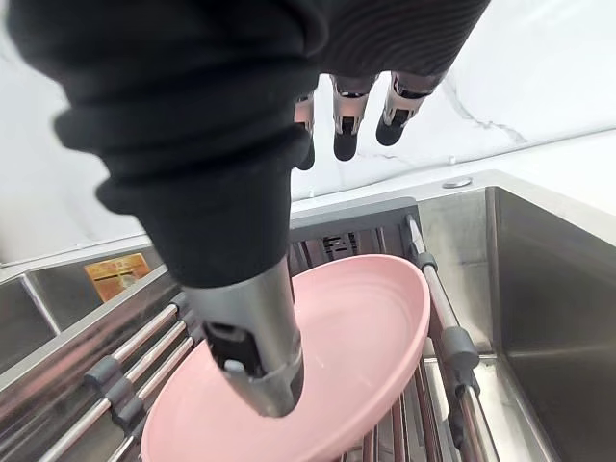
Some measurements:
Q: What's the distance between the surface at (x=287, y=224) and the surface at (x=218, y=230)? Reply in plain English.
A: Straight line: 1.7 centimeters.
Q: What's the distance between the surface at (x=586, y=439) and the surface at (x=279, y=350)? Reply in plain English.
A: Straight line: 22.0 centimeters.
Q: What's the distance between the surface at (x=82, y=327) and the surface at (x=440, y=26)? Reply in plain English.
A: Straight line: 26.4 centimeters.
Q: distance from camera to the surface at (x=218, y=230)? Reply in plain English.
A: Somewhere near 5.3 centimeters.
